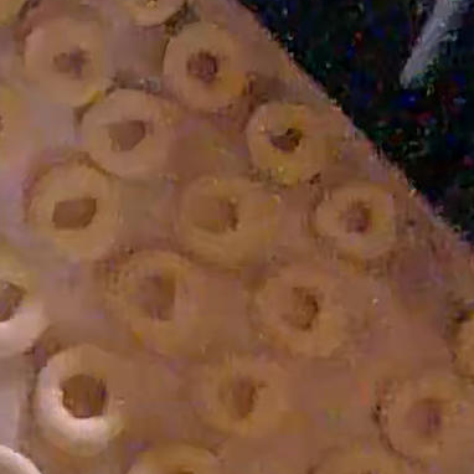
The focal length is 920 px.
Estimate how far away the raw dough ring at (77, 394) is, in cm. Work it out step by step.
Endpoints: (79, 347), (79, 454)
Real span ≈ 7.1 cm
Span in the image = 454 - 347 = 107 px
Depth = focal length · real span / span in the image = 920 · 7.1 / 107 = 61.0 cm
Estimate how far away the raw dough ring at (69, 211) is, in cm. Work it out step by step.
Endpoints: (77, 162), (77, 261)
Real span ≈ 7.0 cm
Span in the image = 261 - 162 = 99 px
Depth = focal length · real span / span in the image = 920 · 7.0 / 99 = 65.1 cm
